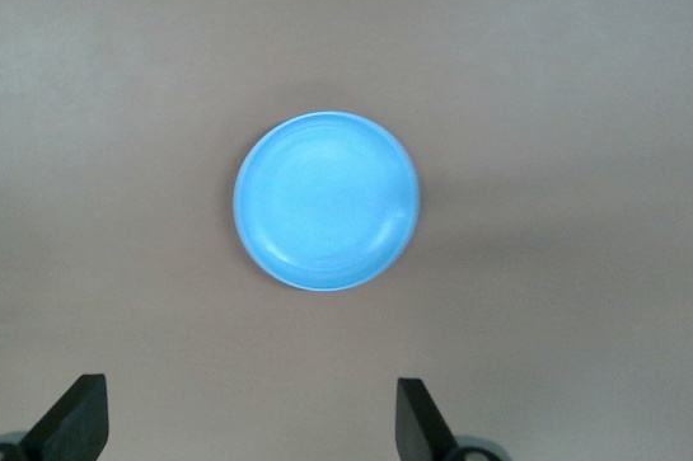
[request] What lateral offset separates the light-blue plate at (327, 188) from the gripper's fingertips? Measure in centimetres.
[reply] That's 5.7cm to the right.
[request] How far above or below the gripper's pointing line does the light-blue plate at (327, 188) sit in the in-hand camera? Measure in centimetres.
[reply] A correction of 3.7cm up.
[request] How far forward along the tool axis does the light-blue plate at (327, 188) sit relative to the gripper's fingertips? Measure in centimetres.
[reply] It's 39.2cm.
